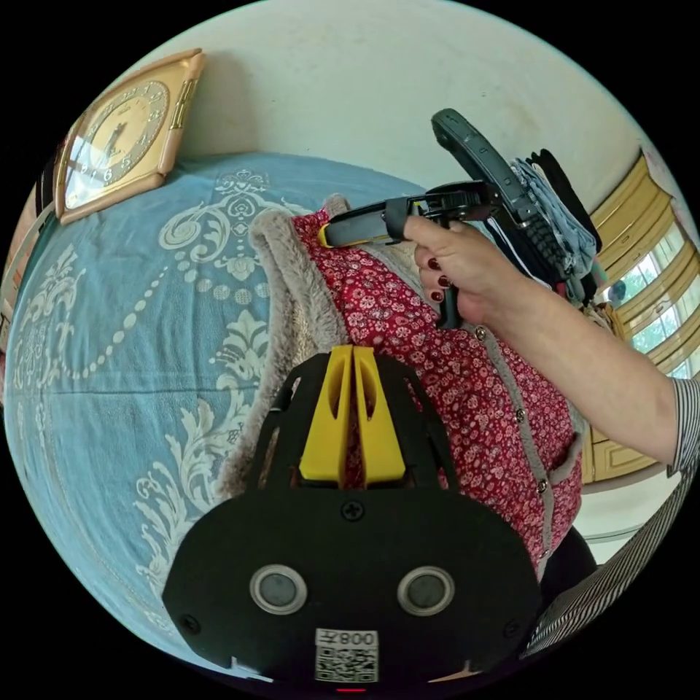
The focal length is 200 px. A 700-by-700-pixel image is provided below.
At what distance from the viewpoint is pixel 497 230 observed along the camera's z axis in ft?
1.839

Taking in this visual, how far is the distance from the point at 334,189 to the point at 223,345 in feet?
1.322

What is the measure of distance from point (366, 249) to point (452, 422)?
0.757 ft

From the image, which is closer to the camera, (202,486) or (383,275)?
(202,486)

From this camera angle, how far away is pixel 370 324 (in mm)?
210

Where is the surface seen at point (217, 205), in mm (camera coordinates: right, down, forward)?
(-233, -258, 243)

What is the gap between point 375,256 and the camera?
9.64 inches

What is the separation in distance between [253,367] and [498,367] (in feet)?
1.015

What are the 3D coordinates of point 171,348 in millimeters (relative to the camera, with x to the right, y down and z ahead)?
(-187, -9, 159)

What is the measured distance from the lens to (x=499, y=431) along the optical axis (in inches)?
8.33

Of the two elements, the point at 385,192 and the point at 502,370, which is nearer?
the point at 502,370

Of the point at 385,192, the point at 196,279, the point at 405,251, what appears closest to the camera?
the point at 196,279

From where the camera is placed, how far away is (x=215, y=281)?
0.202 meters

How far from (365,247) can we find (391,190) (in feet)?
1.286

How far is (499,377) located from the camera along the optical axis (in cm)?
24.3

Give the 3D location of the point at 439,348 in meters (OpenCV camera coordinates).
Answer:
(0.100, -0.010, 0.229)

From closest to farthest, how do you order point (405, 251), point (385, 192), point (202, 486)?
point (202, 486)
point (405, 251)
point (385, 192)

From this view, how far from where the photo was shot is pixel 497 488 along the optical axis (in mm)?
182

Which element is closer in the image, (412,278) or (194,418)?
(194,418)

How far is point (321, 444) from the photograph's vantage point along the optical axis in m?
0.071

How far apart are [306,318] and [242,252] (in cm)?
14.7

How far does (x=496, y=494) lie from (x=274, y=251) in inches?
14.99

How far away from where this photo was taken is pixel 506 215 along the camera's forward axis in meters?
0.500
